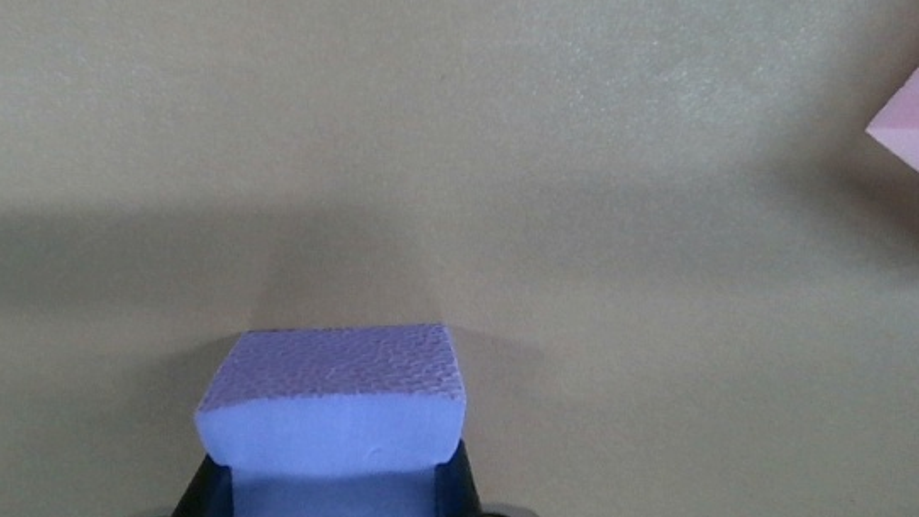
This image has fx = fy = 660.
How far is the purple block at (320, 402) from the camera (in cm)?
14.3
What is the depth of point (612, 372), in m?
0.20
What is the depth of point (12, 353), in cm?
20.1
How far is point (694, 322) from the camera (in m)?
0.19
